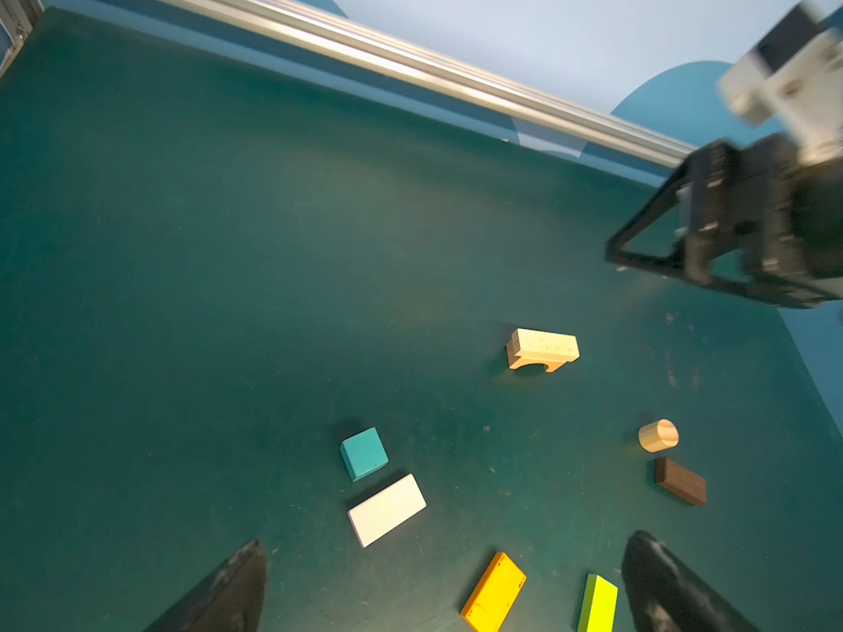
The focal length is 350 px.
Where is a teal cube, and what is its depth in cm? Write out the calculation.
Position in the image: (365, 457)
Opposite edges: (345, 462), (382, 446)
Span in pixels = sqrt((382 - 345)**2 + (462 - 446)**2) = 40 px
Real span ~ 3.1 cm
Depth = focal length * real span / span in pixels = 350 * 3.1 / 40 = 27.1 cm
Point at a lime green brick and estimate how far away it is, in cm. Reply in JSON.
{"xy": [601, 591], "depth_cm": 32.8}
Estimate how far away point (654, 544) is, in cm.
8.5
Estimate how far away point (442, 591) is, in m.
0.297
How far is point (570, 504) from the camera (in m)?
0.366
